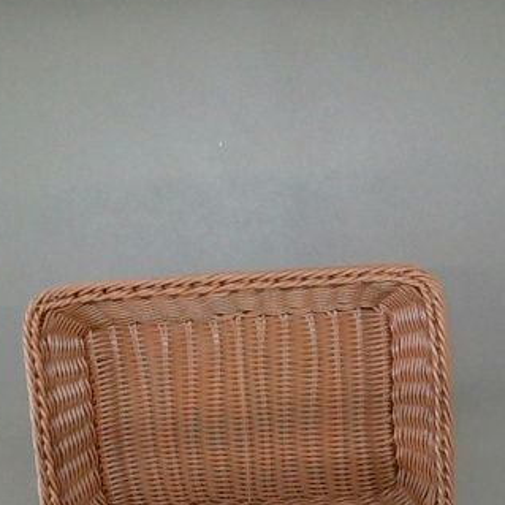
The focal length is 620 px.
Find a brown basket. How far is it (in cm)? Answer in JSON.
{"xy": [231, 418], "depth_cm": 55.8}
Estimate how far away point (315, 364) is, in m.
0.554
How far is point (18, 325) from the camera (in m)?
0.557
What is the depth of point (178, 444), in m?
0.560
